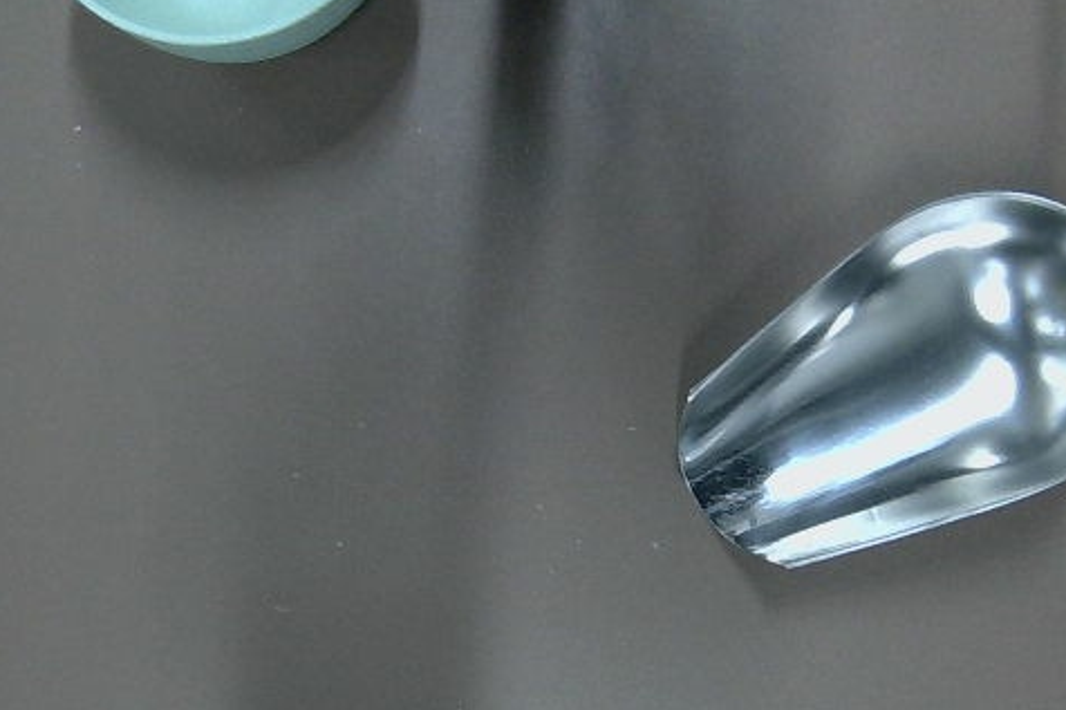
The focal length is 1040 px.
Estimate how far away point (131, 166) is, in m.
0.398
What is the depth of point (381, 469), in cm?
38.5
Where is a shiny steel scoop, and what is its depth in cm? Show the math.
Location: (966, 361)
Edges: (888, 229), (981, 509)
Size in the image = √((981 − 888)² + (509 − 229)²) = 295 px
True size ≈ 9.9 cm
Depth = focal length × true size / size in the image = 1040 × 9.9 / 295 = 34.9 cm
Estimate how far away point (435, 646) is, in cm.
38.0
